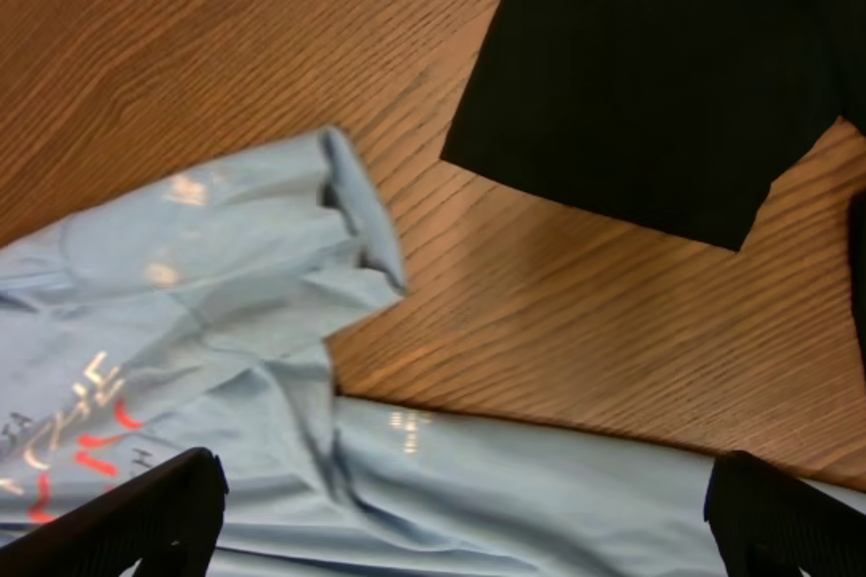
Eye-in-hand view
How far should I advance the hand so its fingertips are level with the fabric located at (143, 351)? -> Roughly 20.2 cm
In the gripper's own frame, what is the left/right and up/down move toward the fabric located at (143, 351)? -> Left: 20.1 cm / down: 9.9 cm
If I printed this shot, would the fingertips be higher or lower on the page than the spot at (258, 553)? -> Higher
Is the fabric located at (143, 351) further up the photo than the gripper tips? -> Yes
